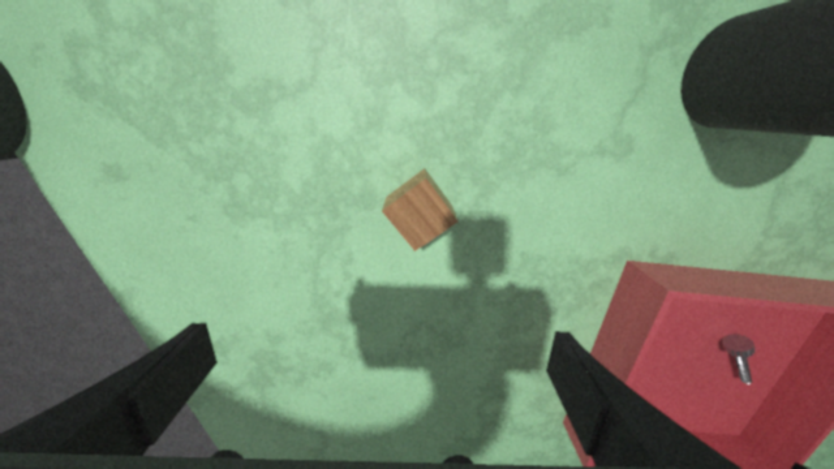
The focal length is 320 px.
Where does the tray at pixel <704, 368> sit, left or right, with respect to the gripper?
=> Right, as far as I can tell.
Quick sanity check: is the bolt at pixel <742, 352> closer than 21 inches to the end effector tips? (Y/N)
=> Y
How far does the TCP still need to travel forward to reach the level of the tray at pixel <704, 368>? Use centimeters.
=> Looks like 14.6 centimeters.
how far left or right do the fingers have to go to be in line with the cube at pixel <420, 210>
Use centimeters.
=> Looks like 1.2 centimeters to the right.
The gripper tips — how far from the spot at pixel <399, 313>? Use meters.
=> About 0.175 meters straight-line.
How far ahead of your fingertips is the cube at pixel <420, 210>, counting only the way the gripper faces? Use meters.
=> About 0.113 meters.
